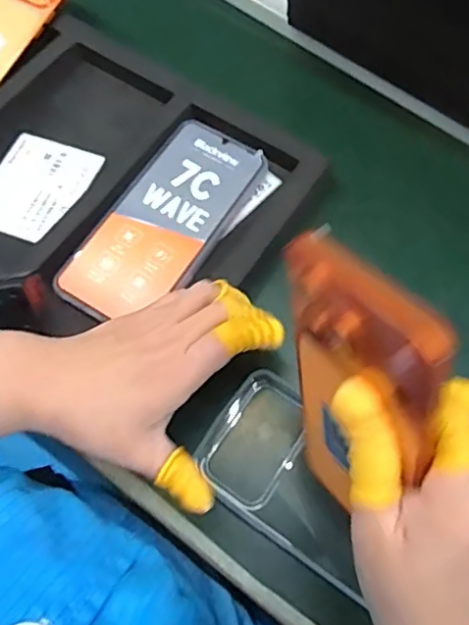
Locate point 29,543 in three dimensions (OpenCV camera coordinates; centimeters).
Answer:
(-8.5, 9.5, 26.0)

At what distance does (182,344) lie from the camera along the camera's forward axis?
0.315 meters

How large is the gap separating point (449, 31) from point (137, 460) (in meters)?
0.333

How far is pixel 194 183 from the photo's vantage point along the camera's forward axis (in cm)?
41.0

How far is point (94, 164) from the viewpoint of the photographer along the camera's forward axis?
43.9 centimetres

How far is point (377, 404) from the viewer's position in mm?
206

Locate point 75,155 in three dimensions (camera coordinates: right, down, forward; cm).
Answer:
(-12.2, -12.8, 44.3)

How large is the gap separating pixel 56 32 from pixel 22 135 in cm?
9.4

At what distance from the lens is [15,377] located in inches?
11.85

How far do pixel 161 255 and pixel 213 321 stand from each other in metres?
0.094

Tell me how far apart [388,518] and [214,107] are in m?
0.331

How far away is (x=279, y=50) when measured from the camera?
47.0 centimetres

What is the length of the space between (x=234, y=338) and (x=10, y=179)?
0.801 ft

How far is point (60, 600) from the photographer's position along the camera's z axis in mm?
245

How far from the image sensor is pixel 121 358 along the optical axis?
1.020 ft

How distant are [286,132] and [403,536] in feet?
1.002

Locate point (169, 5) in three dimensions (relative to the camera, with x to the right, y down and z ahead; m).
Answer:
(-0.058, -0.292, 0.504)

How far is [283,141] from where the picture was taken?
412 mm
